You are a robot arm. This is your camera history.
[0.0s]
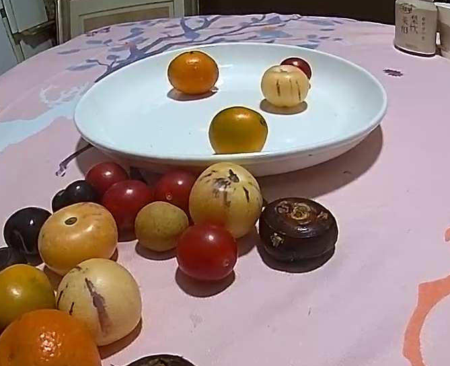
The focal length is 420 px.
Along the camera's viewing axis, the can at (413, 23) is 0.54 m out.
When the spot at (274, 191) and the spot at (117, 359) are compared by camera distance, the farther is the spot at (274, 191).
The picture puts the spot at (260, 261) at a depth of 0.21 m.
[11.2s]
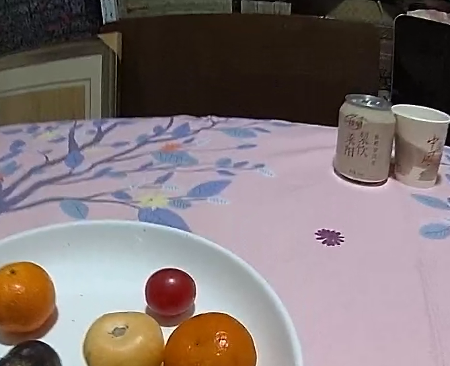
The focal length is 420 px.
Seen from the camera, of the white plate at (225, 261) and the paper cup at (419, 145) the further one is the paper cup.
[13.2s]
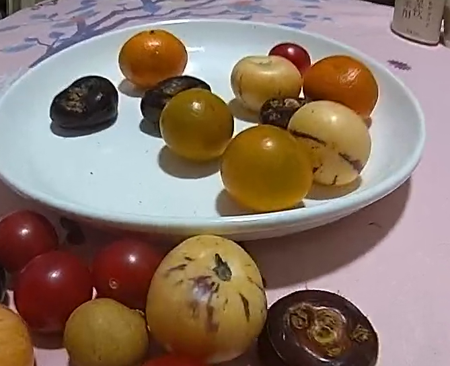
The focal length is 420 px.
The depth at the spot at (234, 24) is 0.34 m.
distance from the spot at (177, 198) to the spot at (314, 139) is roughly 0.07 m
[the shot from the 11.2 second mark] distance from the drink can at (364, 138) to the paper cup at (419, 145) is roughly 0.07 m
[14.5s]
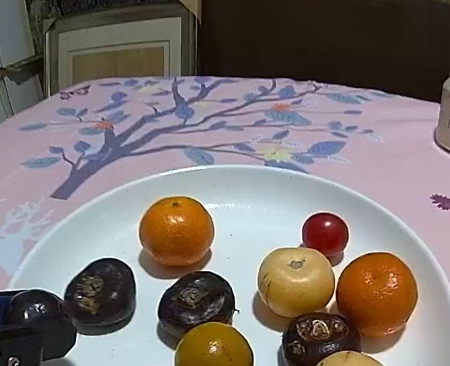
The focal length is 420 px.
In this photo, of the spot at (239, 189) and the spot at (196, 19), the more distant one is the spot at (196, 19).
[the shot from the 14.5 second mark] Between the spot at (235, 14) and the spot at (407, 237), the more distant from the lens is the spot at (235, 14).
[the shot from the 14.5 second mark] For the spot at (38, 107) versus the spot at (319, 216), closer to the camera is the spot at (319, 216).
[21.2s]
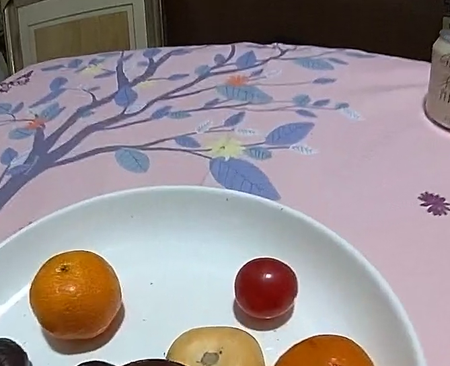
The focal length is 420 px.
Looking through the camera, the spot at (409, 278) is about 0.23 m away.
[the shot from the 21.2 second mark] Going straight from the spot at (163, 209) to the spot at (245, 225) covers 0.05 m.
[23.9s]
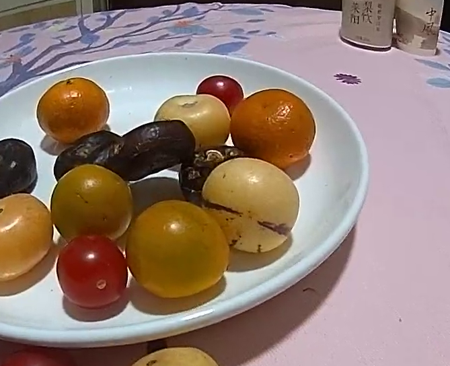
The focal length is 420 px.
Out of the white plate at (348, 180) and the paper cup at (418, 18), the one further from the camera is the paper cup.
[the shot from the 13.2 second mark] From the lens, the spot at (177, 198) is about 0.20 m away.
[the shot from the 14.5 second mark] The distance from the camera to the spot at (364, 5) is 1.16 m.
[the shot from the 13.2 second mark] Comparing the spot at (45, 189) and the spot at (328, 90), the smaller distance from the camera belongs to the spot at (45, 189).
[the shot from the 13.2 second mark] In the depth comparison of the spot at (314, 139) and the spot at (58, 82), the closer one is the spot at (314, 139).
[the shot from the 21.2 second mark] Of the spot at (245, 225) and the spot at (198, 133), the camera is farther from the spot at (198, 133).
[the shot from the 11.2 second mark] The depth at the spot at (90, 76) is 1.33 m.
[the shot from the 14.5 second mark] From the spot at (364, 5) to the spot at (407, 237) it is 1.14 m.
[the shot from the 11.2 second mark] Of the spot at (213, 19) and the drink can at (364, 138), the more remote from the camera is the spot at (213, 19).
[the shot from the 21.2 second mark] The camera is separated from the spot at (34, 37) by 1.35 m.
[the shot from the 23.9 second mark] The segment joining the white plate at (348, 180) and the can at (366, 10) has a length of 0.35 m.
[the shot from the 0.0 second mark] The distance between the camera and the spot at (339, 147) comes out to 0.26 m.
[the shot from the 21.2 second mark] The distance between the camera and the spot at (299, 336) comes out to 0.19 m.
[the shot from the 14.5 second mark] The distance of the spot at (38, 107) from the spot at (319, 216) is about 0.53 m.
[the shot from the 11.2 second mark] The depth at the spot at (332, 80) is 1.24 m.
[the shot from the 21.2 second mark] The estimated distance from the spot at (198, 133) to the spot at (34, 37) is 1.28 m.
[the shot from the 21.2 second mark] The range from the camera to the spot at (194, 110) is 0.41 m.
